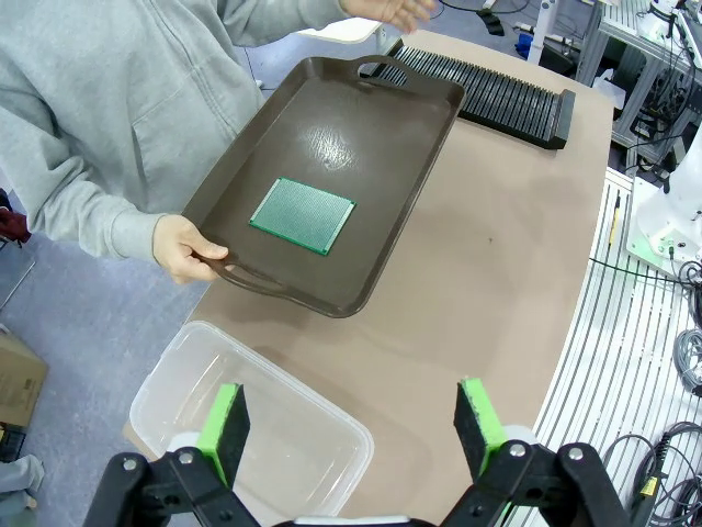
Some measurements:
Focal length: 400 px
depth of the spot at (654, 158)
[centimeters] Close to 160.6 centimeters.
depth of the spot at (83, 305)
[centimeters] Close to 164.0 centimeters.
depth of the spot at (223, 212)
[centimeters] Close to 58.4 centimeters.
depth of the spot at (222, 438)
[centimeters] Close to 10.4 centimeters.
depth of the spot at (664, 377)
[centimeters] Close to 64.6 centimeters.
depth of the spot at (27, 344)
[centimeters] Close to 157.5 centimeters.
